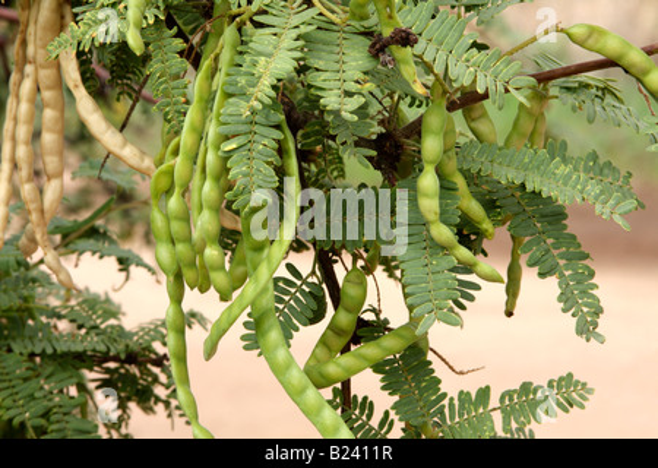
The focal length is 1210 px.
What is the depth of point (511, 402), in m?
0.552
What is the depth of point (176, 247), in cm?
51.3
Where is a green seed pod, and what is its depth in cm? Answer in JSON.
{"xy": [180, 354], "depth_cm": 52.5}
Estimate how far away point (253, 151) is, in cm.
48.7
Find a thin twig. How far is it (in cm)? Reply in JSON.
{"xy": [126, 117], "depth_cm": 58.2}
